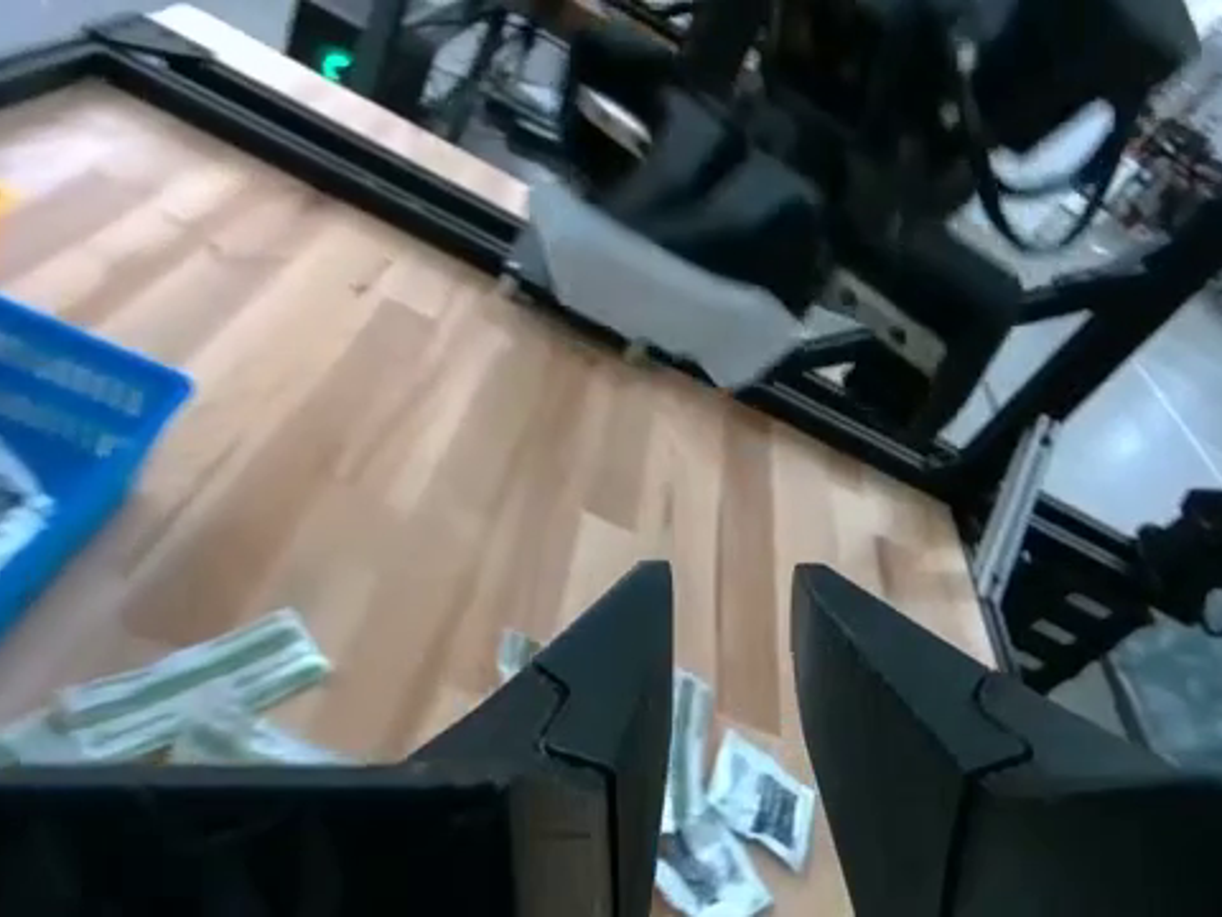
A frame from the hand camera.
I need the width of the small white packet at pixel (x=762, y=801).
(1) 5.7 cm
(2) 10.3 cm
1
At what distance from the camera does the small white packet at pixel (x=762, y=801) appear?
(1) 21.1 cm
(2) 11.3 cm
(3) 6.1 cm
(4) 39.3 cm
4
